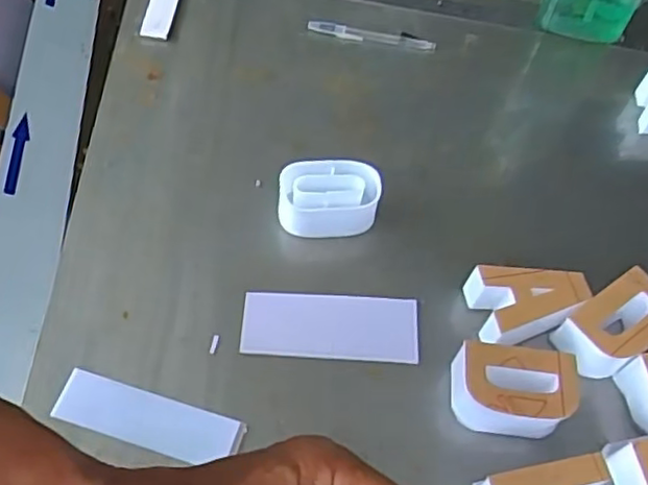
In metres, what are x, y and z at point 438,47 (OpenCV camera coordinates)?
(0.122, -0.208, 0.727)

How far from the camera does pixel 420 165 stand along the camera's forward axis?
628mm

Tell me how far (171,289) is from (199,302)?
0.087 ft

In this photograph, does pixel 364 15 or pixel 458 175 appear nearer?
pixel 458 175

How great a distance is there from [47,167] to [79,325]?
3.753 ft

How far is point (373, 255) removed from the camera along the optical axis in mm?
587

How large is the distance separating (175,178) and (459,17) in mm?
371

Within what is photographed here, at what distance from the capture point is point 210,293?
0.554m

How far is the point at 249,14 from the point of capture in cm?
74.7

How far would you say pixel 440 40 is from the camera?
2.406 ft

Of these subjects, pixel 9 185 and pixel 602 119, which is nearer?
pixel 602 119

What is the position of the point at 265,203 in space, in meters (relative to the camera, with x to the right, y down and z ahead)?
(-0.052, -0.035, 0.610)

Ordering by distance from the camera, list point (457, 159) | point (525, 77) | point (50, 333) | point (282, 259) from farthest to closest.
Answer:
point (525, 77) → point (457, 159) → point (282, 259) → point (50, 333)

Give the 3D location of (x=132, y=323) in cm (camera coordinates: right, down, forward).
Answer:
(-15.0, 6.4, 53.3)

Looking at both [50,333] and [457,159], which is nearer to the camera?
[50,333]

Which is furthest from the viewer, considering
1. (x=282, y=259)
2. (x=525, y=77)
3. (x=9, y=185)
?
(x=9, y=185)

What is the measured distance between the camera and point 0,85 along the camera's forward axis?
1.494 m

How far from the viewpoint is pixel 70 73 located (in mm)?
1617

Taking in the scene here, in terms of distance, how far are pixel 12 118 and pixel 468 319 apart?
50.66 inches

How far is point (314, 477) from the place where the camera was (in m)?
0.256

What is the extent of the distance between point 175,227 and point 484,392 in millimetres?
289

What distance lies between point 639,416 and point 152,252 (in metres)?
0.403

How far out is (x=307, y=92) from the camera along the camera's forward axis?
0.685 metres
